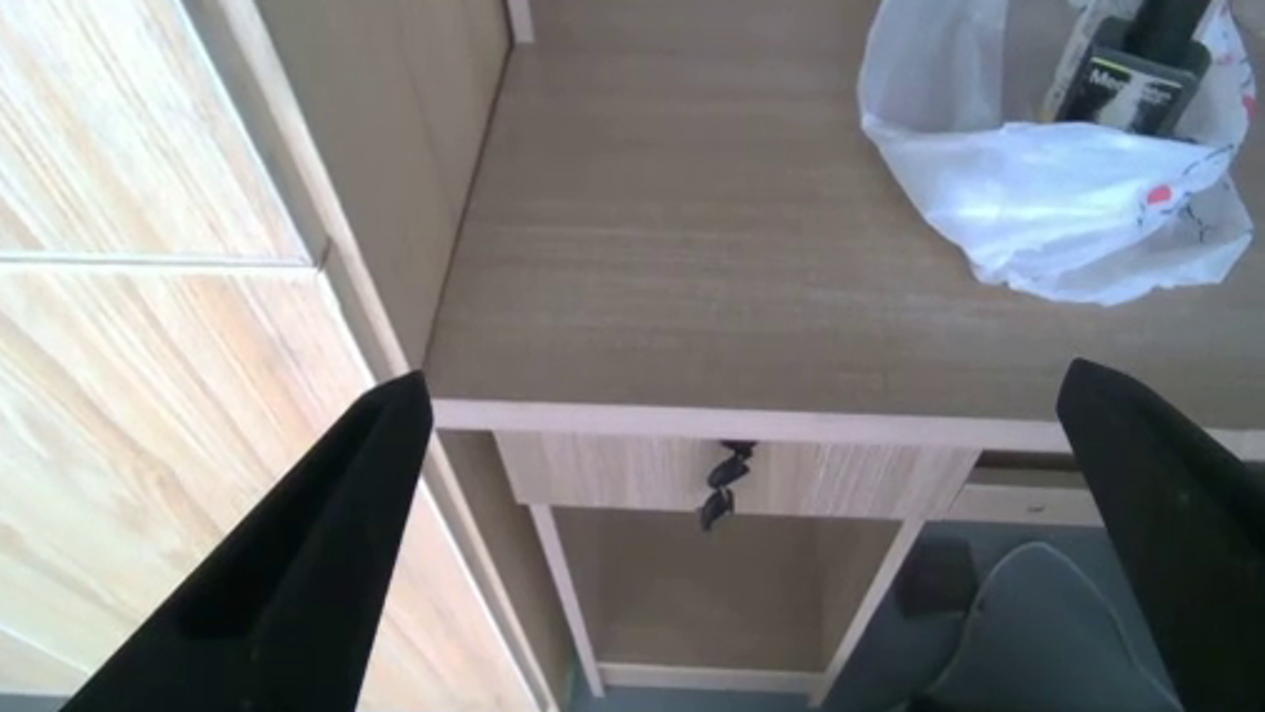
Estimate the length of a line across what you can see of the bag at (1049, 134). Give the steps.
True size ≈ 21.1 cm
Endpoints: (871, 134), (1243, 134)
Size in the image = 1243 − 871 = 372 px
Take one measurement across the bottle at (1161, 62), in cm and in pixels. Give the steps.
True size ≈ 6.1 cm
Endpoints: (1098, 32), (1201, 82)
Size in the image = √((1201 − 1098)² + (82 − 32)²) = 114 px
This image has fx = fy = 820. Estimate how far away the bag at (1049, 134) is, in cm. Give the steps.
Distance from the camera = focal length × true size ÷ size in the image = 820 × 21.1 ÷ 372 = 46.5 cm
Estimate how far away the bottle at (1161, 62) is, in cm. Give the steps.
Distance from the camera = focal length × true size ÷ size in the image = 820 × 6.1 ÷ 114 = 43.9 cm
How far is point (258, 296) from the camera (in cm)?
35.0
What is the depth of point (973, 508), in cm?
55.8
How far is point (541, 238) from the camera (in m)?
0.51
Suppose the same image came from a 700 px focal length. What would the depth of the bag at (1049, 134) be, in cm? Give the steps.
Distance from the camera = focal length × true size ÷ size in the image = 700 × 21.1 ÷ 372 = 39.7 cm
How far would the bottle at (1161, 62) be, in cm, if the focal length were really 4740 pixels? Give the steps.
Distance from the camera = focal length × true size ÷ size in the image = 4740 × 6.1 ÷ 114 = 253.6 cm
